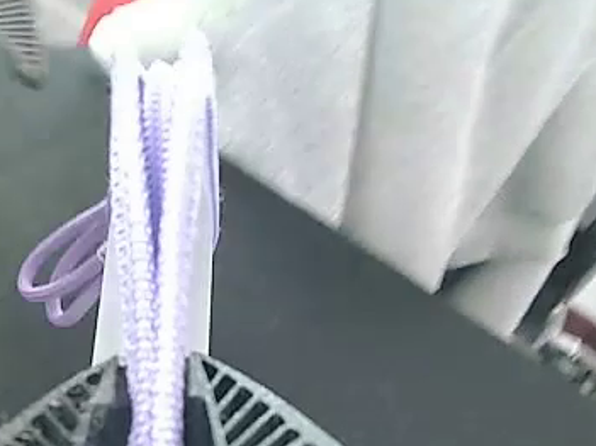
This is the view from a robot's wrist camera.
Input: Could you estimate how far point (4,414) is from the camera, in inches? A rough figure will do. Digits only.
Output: 13
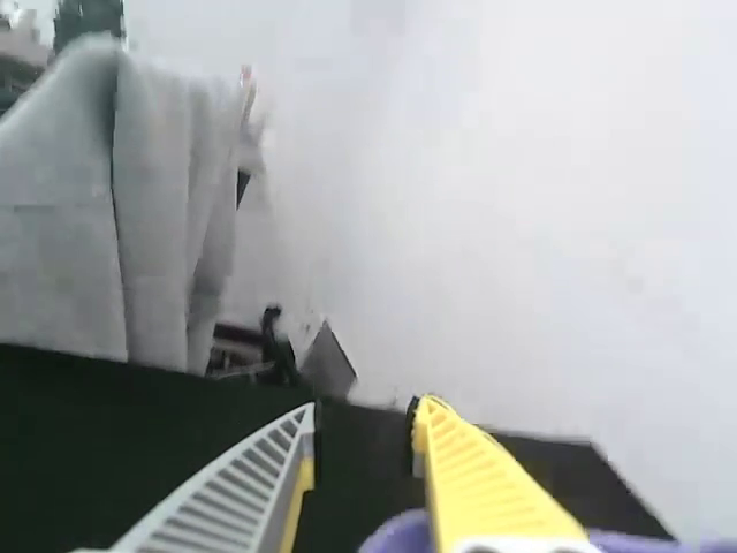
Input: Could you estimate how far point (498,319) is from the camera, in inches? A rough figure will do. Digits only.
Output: 36
